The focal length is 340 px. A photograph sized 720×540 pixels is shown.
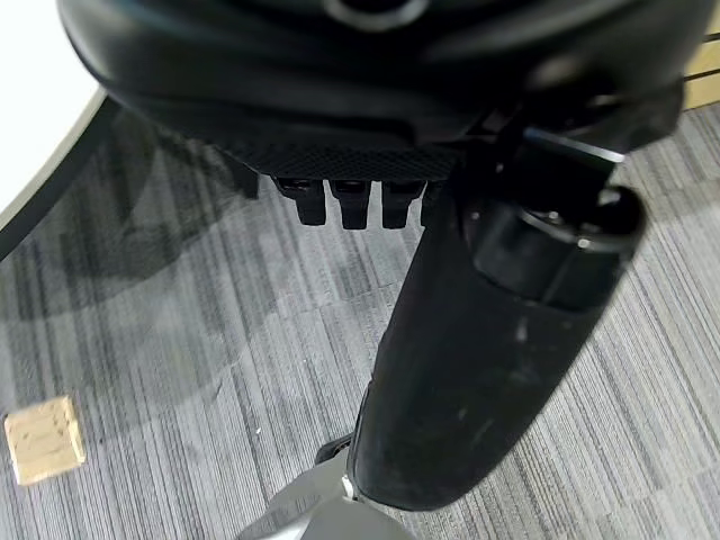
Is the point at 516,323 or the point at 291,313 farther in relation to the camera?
the point at 291,313

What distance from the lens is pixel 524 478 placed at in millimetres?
572

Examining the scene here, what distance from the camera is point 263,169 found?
0.256ft

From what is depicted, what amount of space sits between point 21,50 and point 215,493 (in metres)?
0.608

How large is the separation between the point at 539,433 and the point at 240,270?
1.983 feet

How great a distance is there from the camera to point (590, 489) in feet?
1.873

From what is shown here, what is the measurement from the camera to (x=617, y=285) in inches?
1.89

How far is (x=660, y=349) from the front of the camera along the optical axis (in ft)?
2.060

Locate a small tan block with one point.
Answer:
[45, 438]

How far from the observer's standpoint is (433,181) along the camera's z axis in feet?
0.282

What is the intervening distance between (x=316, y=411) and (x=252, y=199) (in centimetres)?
41.5

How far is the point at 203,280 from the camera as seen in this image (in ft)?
2.061

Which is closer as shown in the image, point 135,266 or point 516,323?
point 516,323

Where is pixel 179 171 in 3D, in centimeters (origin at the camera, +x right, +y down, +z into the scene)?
(-38.9, -21.7, 67.5)

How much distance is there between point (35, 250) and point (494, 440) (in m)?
0.867

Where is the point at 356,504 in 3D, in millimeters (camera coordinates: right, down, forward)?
(-8, 89, 136)

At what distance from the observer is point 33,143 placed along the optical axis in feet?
0.849

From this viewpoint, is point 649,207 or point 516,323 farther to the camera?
point 649,207
